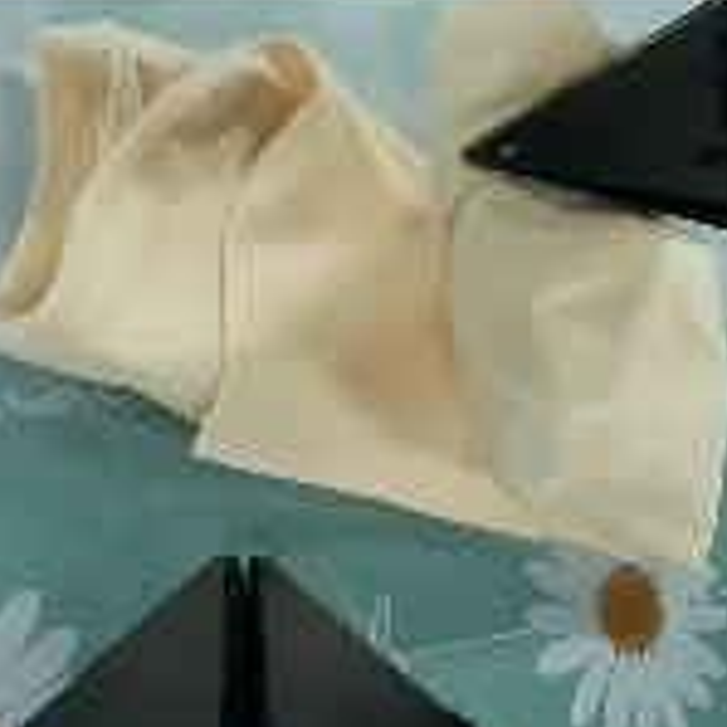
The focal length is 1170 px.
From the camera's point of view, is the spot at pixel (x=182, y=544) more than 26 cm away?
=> yep
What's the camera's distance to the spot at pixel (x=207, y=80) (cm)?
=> roughly 43.1 cm
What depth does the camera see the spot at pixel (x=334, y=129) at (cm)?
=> roughly 43.9 cm
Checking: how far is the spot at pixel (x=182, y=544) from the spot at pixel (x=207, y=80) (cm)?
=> roughly 17.1 cm
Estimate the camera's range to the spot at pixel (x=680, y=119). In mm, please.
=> roughly 324 mm
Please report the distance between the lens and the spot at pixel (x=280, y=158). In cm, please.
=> roughly 43.8 cm
